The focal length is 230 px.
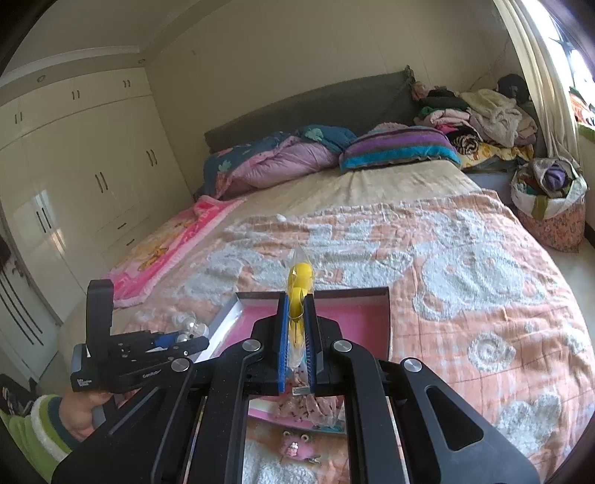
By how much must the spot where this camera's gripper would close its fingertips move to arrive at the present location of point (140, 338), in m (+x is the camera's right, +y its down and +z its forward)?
(-0.202, 0.085, 0.096)

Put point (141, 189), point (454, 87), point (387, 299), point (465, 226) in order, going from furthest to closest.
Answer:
point (141, 189) > point (454, 87) > point (465, 226) > point (387, 299)

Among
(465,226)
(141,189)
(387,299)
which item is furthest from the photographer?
(141,189)

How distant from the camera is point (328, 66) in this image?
1.646 meters

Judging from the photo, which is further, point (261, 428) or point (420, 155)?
point (420, 155)

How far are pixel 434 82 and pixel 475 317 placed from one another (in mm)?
2105

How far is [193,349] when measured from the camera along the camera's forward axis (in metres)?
0.226

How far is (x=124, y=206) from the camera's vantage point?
1.948m

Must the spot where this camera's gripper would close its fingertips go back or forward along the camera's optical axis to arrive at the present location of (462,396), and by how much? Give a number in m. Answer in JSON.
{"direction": "forward", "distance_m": 0.037}

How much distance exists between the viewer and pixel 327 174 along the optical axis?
1242mm

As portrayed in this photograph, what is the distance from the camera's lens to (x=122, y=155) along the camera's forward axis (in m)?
1.897

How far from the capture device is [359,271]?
449mm

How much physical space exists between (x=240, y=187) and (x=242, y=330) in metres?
1.142

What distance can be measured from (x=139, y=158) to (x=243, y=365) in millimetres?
2954

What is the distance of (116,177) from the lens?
1836mm

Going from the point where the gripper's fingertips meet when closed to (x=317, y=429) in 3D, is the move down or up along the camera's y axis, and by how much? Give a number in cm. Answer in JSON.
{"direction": "down", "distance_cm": 15.4}

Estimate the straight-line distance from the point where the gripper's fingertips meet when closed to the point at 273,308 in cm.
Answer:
31.1

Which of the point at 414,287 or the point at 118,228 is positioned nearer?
the point at 414,287

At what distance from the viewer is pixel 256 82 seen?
1904 mm

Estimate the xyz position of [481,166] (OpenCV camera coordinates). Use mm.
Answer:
(1166, -486, 1023)

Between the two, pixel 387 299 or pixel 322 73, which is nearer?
pixel 387 299

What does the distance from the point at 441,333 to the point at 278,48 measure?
2.538 m

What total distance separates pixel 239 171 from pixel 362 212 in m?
0.902

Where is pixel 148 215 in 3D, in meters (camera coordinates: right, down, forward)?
(-1.719, -0.339, 2.253)

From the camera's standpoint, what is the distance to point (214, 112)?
85.29 inches

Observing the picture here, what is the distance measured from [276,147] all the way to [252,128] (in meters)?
0.912

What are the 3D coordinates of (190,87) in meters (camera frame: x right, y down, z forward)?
(-1.262, -1.880, 2.057)
